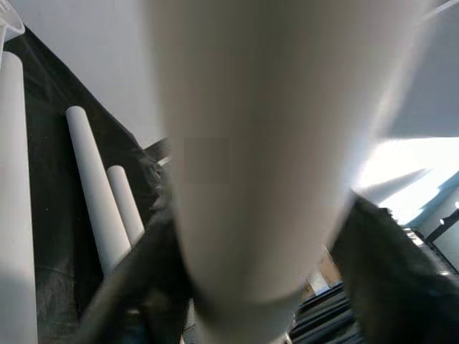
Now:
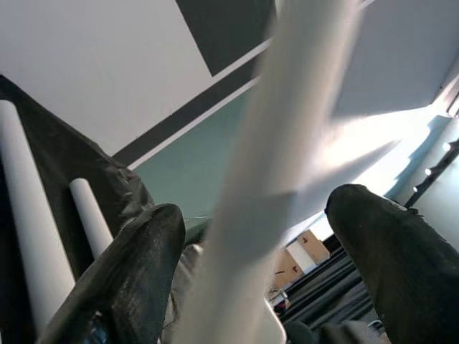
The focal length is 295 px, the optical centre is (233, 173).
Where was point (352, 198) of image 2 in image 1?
on the gripper
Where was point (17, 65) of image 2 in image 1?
[72, 50]
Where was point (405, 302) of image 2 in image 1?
on the gripper
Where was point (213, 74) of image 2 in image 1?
hidden
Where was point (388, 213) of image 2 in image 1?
on the gripper
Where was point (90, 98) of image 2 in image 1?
[132, 89]
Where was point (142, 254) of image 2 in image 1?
on the gripper
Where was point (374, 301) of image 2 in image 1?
on the gripper
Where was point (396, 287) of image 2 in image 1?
on the gripper
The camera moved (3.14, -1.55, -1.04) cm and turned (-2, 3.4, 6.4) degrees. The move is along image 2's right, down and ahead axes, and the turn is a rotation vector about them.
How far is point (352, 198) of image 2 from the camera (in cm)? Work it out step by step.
Match in image 1: it moves with the camera, so can't triangulate
Estimated depth ≈ 9.1 cm
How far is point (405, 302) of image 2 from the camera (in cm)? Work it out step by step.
Match in image 1: it moves with the camera, so can't triangulate
Estimated depth ≈ 6.4 cm
